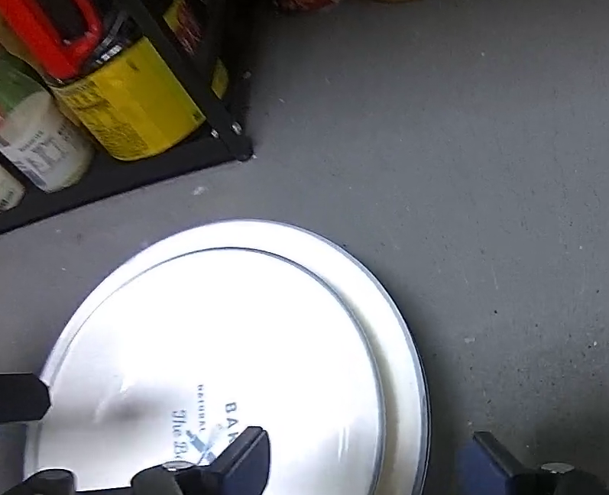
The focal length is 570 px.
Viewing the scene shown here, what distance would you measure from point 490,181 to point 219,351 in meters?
0.16

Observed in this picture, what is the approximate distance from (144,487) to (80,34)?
10.93 inches

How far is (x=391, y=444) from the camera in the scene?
200 mm

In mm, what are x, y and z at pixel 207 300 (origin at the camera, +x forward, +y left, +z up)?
(267, 47, -25)

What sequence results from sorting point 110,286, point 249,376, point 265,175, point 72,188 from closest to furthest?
point 249,376 < point 110,286 < point 265,175 < point 72,188

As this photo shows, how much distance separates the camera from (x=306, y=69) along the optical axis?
1.254 feet

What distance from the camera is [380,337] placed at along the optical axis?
22.3cm

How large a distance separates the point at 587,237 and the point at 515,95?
10.4cm

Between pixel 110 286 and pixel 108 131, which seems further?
pixel 108 131

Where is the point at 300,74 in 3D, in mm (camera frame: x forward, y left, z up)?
(382, 4, 121)

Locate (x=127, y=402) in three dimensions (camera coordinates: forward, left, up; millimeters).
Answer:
(268, 91, -76)

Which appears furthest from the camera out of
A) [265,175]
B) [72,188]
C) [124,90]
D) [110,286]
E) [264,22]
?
[264,22]

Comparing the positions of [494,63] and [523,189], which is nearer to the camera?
[523,189]

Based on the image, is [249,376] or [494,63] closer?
[249,376]

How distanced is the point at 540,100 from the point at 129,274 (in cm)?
24.5

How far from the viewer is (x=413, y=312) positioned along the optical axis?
263 millimetres

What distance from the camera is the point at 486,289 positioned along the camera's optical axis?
0.26 m

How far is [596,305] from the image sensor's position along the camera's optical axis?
0.756 feet

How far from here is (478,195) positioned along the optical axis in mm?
281

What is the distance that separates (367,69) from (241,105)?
90 mm

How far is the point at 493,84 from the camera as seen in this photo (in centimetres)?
31.7

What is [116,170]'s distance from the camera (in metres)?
0.36

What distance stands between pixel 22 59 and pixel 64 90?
69mm
